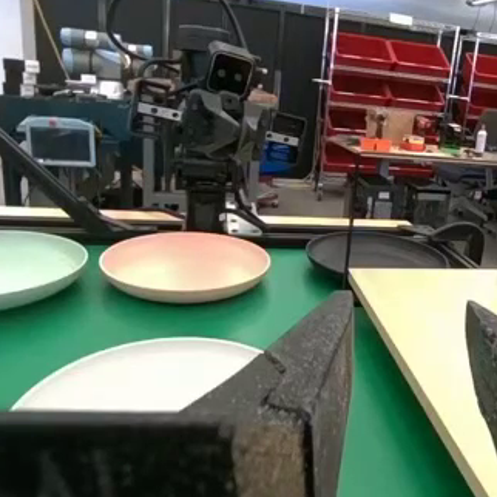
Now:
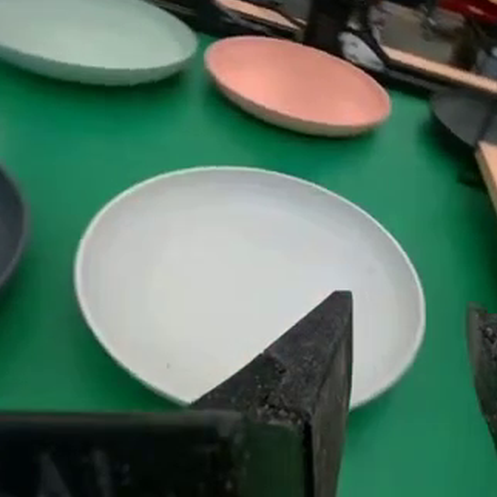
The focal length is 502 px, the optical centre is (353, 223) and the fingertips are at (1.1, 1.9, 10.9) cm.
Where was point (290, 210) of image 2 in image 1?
[194, 365]
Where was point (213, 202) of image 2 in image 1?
[122, 376]
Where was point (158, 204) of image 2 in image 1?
[69, 389]
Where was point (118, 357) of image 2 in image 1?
out of view
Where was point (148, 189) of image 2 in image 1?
[59, 377]
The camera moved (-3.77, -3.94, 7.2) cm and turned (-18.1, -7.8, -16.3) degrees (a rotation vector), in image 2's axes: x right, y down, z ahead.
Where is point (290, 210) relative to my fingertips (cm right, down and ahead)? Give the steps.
Same point in image 1: (194, 365)
Lens distortion: small
With the camera's turn undone = (194, 365) rotated by (18.1, 7.8, 16.3) degrees = (260, 165)
Parallax in y = 165 - 210 = -45 px
Pixels from centre = 165 - 223 = -58 px
Depth = (focal length * move down - pixels from centre * move ahead) / parallax = (502 * (-3.94) - (-58) * 7.2) / (-45) = (-1977.88 - (-417.6)) / (-45) = -1560.28 / (-45) = 34.7 cm
Right of the camera = (x - centre x) * depth / focal length = (290 - 353) * 34.7 / 502 = -4.4 cm
Down from the camera = (y - centre y) * depth / focal length = (210 - 223) * 34.7 / 502 = -0.9 cm
Offset = (right, down, depth) - fingertips = (-4.4, -0.9, 34.7) - (1.1, 1.9, 10.9) = (-5.5, -2.8, 23.8) cm
Would the fingertips close on that exact spot? no
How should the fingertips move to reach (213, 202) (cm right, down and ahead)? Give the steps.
Same point in image 1: (122, 376)
Lens distortion: small
With the camera's turn undone = (122, 376) rotated by (18.1, 7.8, 16.3) degrees = (195, 156)
Parallax in y = 156 - 202 = -46 px
Pixels from centre = 156 - 223 = -67 px
Depth = (focal length * move down - pixels from centre * move ahead) / parallax = (502 * (-3.94) - (-67) * 7.2) / (-46) = (-1977.88 - (-482.4)) / (-46) = -1495.48 / (-46) = 32.5 cm
Right of the camera = (x - centre x) * depth / focal length = (213 - 353) * 32.5 / 502 = -9.1 cm
Down from the camera = (y - centre y) * depth / focal length = (202 - 223) * 32.5 / 502 = -1.4 cm
Offset = (right, down, depth) - fingertips = (-9.1, -1.4, 32.5) - (1.1, 1.9, 10.9) = (-10.2, -3.3, 21.6) cm
Would the fingertips close on that exact spot? no
